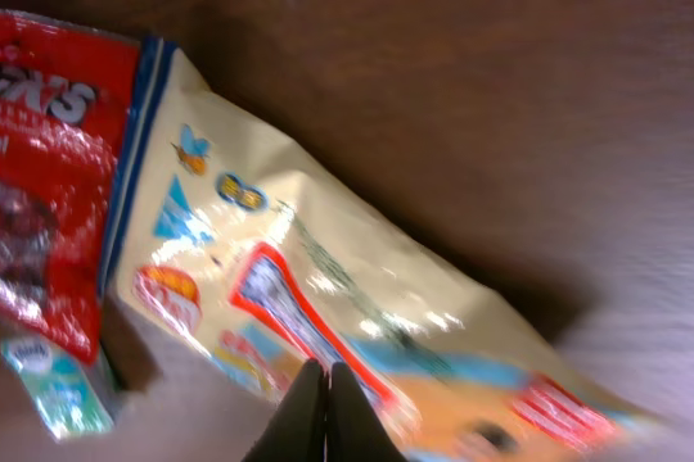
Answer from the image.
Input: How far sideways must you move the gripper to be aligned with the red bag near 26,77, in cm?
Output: left 13.0
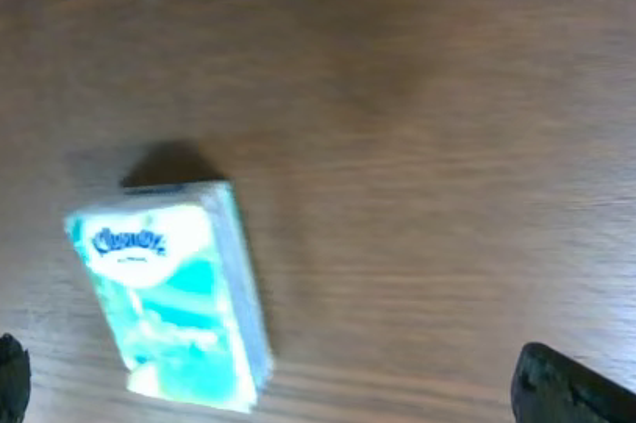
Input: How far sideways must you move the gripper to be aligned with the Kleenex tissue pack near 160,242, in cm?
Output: left 3.3
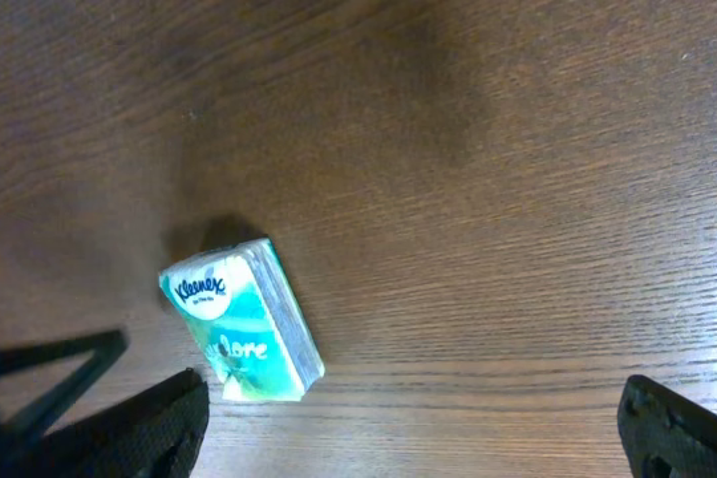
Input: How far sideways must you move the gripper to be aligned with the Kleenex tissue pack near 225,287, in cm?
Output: left 8.1
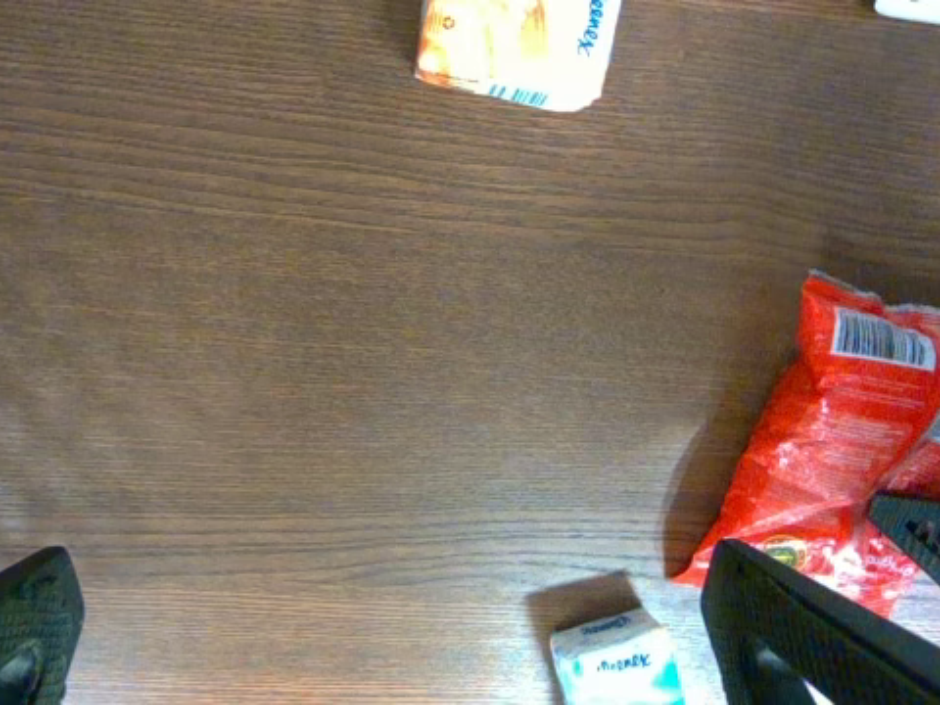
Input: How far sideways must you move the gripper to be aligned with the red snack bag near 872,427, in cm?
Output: right 20.9
